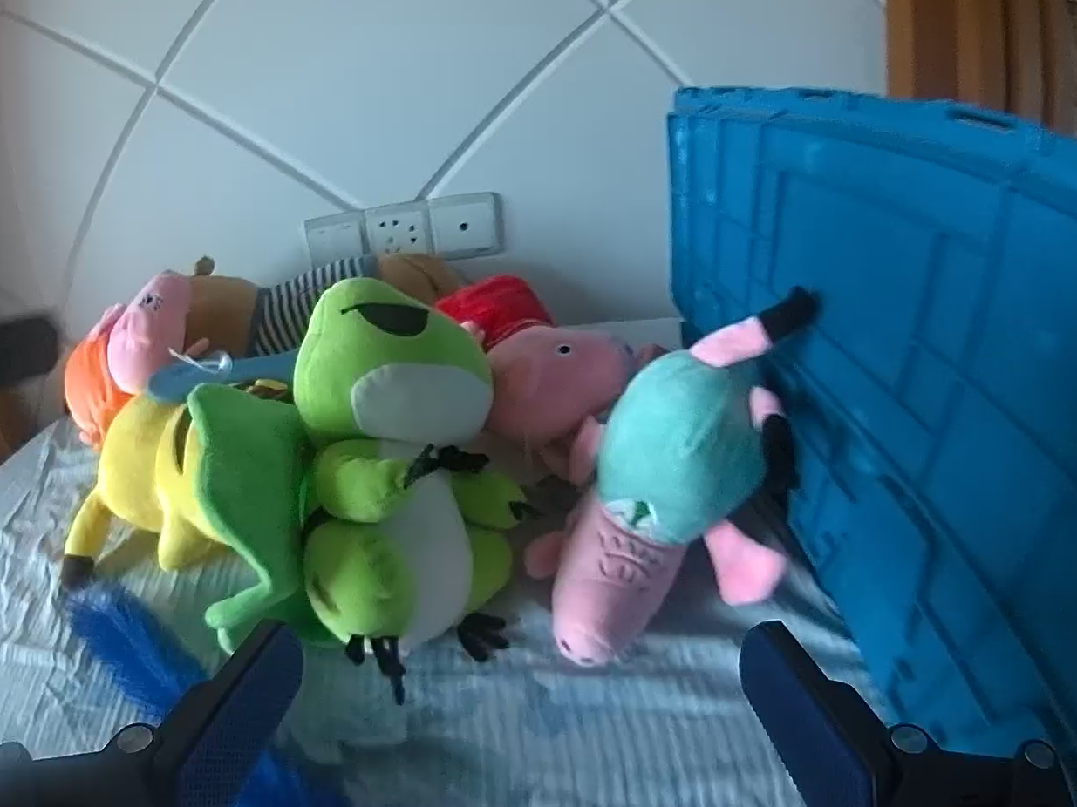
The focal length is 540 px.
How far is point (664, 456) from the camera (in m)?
0.246
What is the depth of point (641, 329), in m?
0.671
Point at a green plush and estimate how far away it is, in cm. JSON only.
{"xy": [408, 550], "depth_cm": 25.3}
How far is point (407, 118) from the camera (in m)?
0.552
